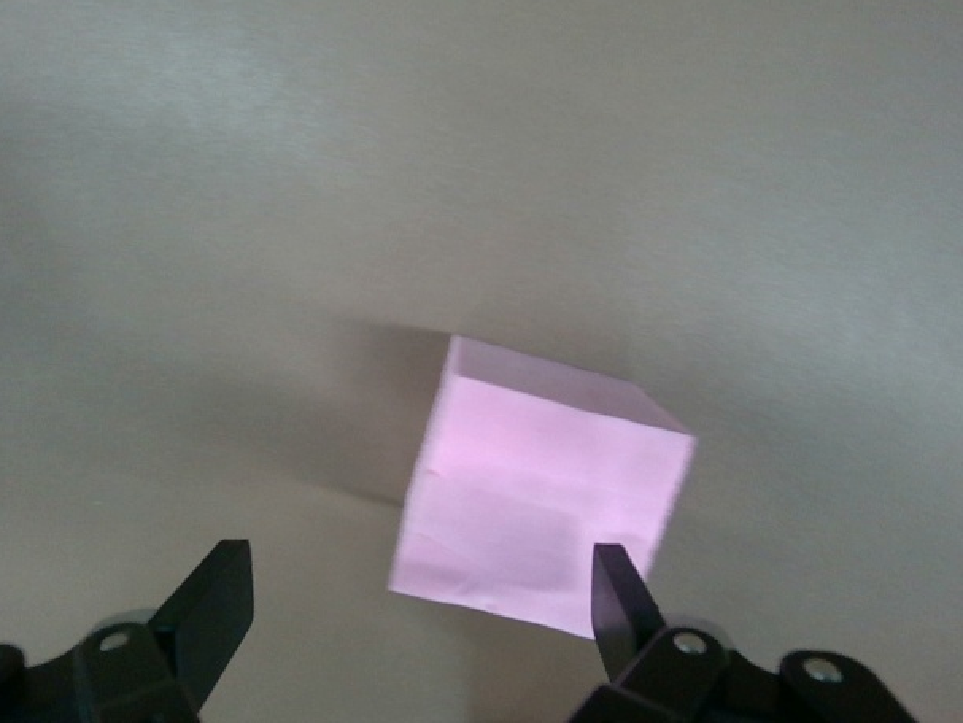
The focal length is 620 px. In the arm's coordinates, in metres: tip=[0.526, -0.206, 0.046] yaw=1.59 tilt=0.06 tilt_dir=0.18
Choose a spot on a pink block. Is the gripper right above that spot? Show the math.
Pink block: at (552, 460)
Spot straight below the gripper: (420, 580)
Offset right in the image ≈ 0.034 m
Offset up in the image ≈ 0.035 m
Image right, in the arm's axes = (cos(yaw), sin(yaw)) = (cos(1.59), sin(1.59)) = (-0.019, 1.000)
Image up, in the arm's axes = (-sin(yaw), cos(yaw)) = (-1.000, -0.019)
Move = offset right * image right + offset up * image up = 0.034 * (-0.019, 1.000) + 0.035 * (-1.000, -0.019) = (-0.036, 0.033) m
Target = tip + move = (0.526, -0.206) + (-0.036, 0.033) = (0.490, -0.173) m
Distance to move = sqrt((-0.036)^2 + 0.033^2) = 0.049 m
Lined up (within 0.02 m)? 0.049 >= 0.02, so no
